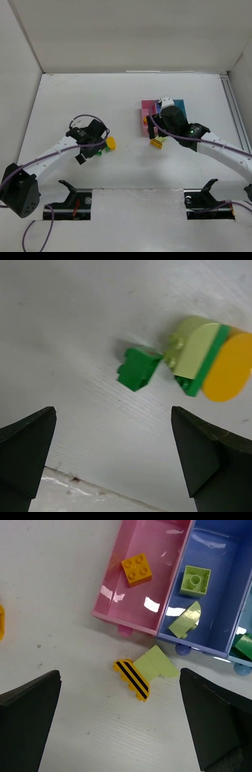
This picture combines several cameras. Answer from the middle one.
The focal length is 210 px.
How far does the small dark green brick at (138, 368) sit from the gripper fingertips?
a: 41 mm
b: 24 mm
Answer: a
